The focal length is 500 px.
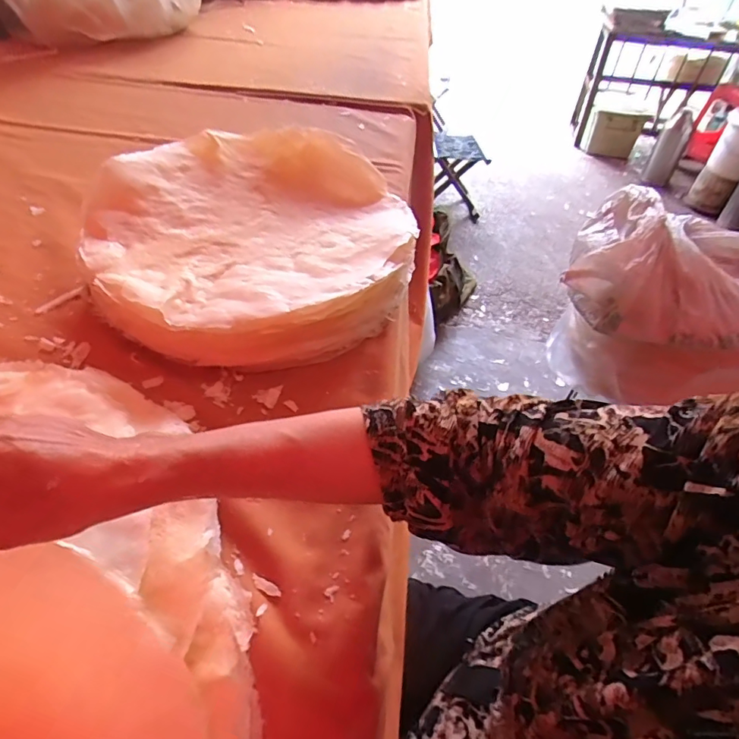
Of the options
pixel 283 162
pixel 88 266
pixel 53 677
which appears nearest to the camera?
pixel 53 677

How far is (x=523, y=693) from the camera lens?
0.307 m

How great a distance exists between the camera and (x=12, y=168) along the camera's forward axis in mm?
751

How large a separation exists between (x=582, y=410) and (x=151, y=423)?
0.337 metres

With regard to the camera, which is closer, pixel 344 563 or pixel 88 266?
pixel 344 563

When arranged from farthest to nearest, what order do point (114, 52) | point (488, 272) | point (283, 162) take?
point (488, 272)
point (114, 52)
point (283, 162)

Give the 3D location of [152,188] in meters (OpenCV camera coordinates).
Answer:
(-0.256, -0.213, 0.583)

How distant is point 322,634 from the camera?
1.109 feet

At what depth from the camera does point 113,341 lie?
0.507 metres

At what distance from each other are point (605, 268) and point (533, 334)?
1.036 m

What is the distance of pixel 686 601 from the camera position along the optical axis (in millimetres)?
244

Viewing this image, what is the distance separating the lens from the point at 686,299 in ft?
2.842

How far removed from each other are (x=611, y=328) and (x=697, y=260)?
0.616 feet

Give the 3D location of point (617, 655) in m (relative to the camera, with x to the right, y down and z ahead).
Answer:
(0.128, 0.149, 0.257)

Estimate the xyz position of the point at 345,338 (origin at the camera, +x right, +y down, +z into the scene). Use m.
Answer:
(-0.025, -0.032, 0.516)

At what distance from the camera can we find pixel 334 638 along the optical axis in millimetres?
337

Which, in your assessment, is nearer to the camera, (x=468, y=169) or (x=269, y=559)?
(x=269, y=559)

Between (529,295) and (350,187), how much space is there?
160.4 centimetres

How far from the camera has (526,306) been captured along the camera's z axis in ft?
6.611

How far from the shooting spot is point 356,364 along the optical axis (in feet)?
1.679

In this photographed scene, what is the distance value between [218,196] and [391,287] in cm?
25.9

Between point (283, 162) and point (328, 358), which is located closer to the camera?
point (328, 358)

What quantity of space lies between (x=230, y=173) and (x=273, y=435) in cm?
46.4
